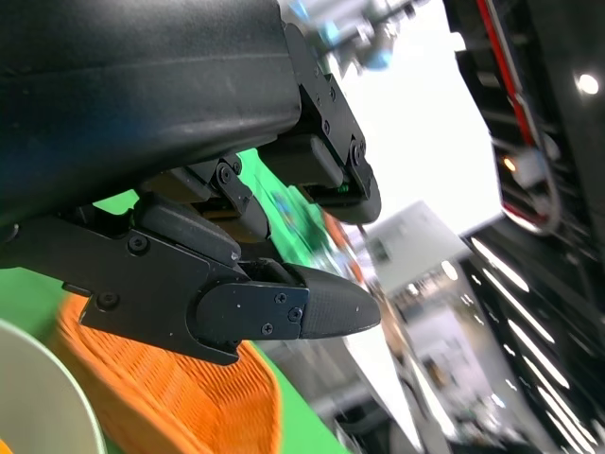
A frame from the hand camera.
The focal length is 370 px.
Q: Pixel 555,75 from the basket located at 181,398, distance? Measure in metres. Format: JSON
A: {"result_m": 3.25}
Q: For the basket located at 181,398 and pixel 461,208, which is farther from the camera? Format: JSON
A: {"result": "pixel 461,208"}
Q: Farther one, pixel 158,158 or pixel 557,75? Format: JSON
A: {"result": "pixel 557,75"}
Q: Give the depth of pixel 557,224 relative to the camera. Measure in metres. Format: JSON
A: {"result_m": 3.50}
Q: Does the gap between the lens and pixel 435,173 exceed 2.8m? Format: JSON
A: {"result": false}
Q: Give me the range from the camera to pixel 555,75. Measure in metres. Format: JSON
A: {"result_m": 2.68}
